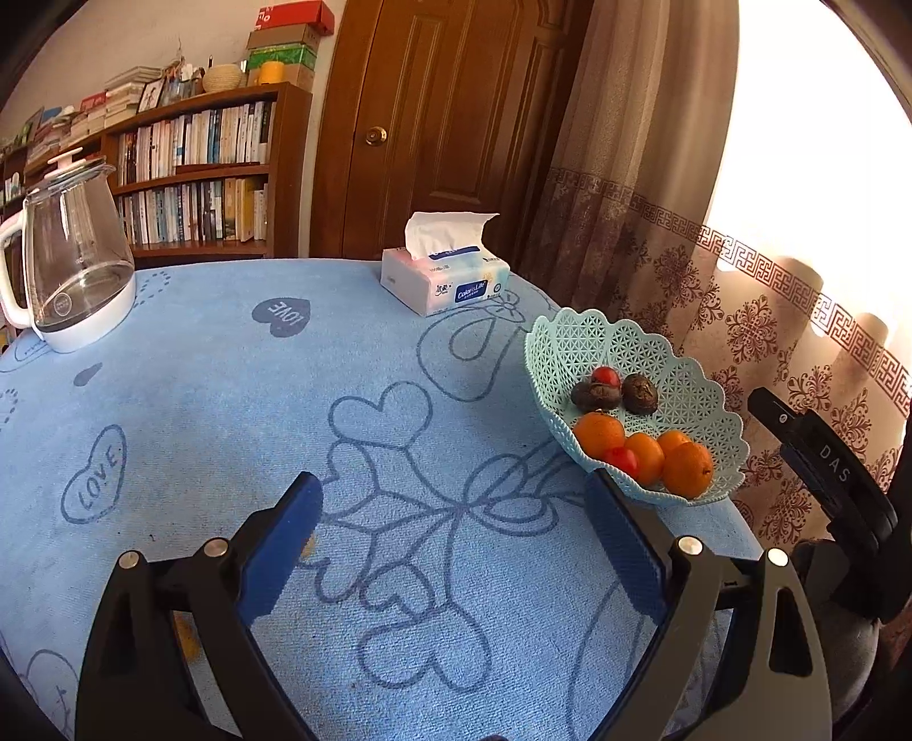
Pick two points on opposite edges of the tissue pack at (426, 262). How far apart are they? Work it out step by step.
Actual size ≈ 12.7 cm
Endpoints: (381, 274), (485, 248)
Size in the image = √((485 - 381)² + (274 - 248)²) = 107 px
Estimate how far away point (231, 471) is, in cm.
17.6
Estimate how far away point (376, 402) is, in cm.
24.8
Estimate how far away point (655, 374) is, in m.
0.31
